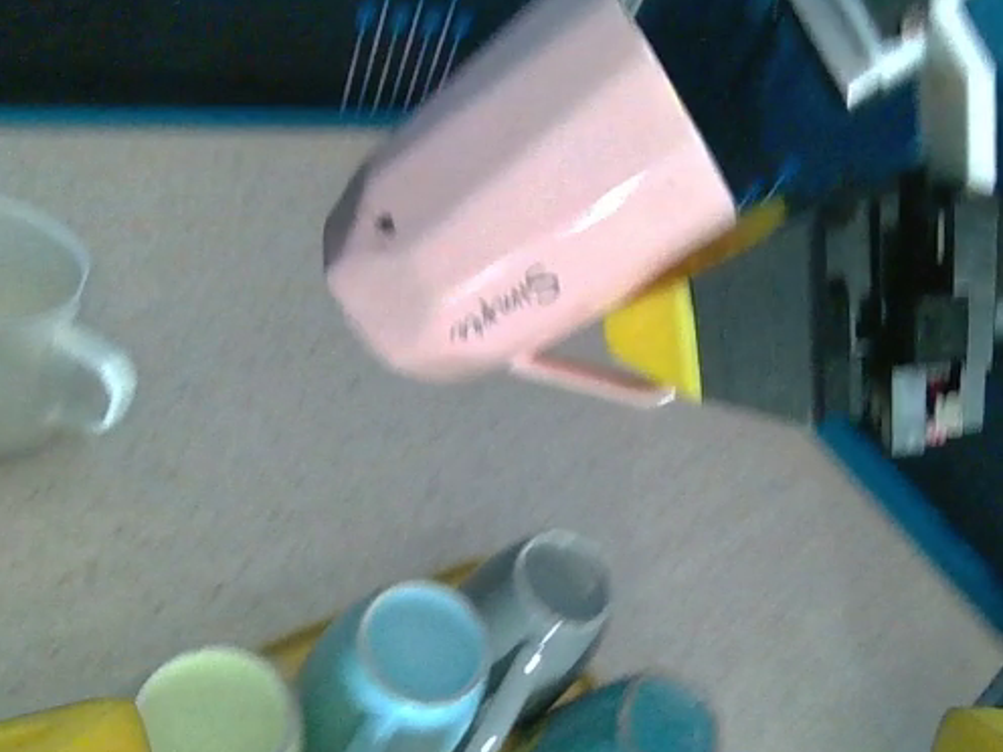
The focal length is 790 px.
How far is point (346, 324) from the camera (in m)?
0.57
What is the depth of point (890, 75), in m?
0.20
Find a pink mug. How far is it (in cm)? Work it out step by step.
Pixel: (555, 176)
Endpoints: (418, 377), (686, 116)
Size in the image = √((686 − 418)² + (377 − 116)²) = 374 px
Physical size ≈ 10.3 cm
Distance from the camera = focal length × physical size / size in the image = 790 × 10.3 / 374 = 21.8 cm
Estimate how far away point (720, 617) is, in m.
0.54
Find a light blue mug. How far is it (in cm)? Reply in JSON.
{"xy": [393, 676], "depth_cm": 30.8}
